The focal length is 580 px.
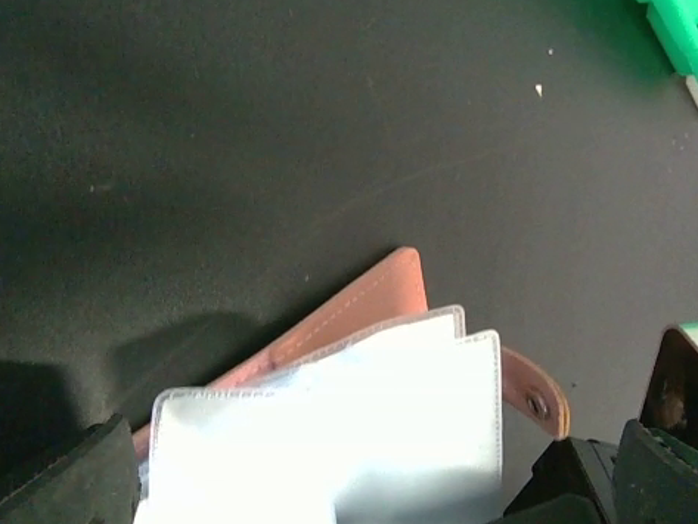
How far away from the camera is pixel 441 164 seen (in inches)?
6.84

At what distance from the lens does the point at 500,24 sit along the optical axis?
19.1cm

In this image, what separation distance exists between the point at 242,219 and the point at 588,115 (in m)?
0.206

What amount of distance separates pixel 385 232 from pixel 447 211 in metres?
0.032

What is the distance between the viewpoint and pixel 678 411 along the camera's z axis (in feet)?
0.413

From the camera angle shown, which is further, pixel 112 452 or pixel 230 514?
pixel 230 514

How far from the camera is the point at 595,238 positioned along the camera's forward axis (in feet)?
0.968

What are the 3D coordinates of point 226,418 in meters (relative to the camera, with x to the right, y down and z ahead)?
(-0.024, 0.031, 0.114)

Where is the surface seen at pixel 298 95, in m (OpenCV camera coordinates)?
(-0.011, -0.037, 0.127)

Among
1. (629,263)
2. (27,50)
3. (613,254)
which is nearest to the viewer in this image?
(27,50)

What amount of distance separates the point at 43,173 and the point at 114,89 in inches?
0.71

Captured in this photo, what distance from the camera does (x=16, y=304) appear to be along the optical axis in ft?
0.293

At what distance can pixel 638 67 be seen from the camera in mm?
316

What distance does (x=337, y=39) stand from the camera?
13.4cm

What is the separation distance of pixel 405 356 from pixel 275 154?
5.4 centimetres

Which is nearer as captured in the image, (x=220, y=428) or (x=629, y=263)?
(x=220, y=428)

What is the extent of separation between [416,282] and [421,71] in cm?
5.9

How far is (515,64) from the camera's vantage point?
0.665 feet

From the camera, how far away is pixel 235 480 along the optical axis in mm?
117

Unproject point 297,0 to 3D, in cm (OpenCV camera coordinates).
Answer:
(-1.1, -5.6, 12.3)

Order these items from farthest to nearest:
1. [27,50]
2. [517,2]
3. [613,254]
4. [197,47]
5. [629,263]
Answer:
1. [629,263]
2. [613,254]
3. [517,2]
4. [197,47]
5. [27,50]
